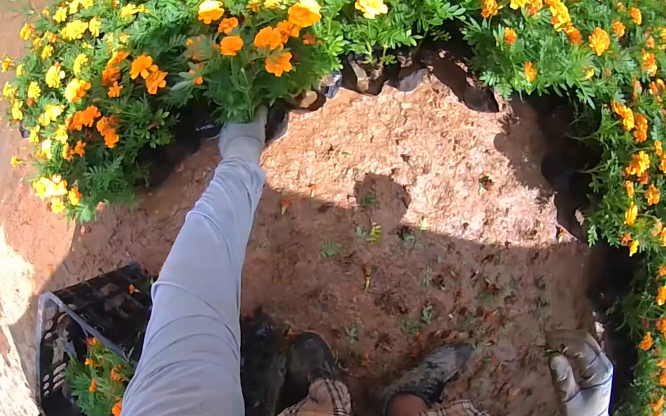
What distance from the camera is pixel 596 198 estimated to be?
460 millimetres

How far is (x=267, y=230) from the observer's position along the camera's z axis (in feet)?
1.97

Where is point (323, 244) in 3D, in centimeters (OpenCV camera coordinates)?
(-1.7, 6.8, 59.3)

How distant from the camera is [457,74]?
22.97 inches

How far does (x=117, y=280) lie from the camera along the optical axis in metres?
0.52

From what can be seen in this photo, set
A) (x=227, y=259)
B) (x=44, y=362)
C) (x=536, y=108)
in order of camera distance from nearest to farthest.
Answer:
(x=227, y=259), (x=44, y=362), (x=536, y=108)

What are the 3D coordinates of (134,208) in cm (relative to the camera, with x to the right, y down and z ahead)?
(-43.2, -0.8, 60.1)

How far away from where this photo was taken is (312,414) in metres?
0.26

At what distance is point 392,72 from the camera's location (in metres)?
0.53

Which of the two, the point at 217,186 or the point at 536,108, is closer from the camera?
the point at 217,186

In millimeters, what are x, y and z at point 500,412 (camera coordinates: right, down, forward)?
(448, 510, 613)

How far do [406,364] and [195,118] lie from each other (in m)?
0.67

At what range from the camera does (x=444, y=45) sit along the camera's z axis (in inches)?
22.60

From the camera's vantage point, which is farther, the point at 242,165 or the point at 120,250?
the point at 120,250

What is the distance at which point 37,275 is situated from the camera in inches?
25.02

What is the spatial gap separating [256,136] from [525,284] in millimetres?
623

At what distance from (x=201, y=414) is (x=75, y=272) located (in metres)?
0.76

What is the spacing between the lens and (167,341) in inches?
8.29

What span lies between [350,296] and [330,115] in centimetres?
35.1

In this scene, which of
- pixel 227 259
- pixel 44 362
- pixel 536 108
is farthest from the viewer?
pixel 536 108

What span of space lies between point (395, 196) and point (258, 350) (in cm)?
38.7

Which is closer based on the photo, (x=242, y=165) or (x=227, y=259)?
(x=227, y=259)

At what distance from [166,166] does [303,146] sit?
0.28 m
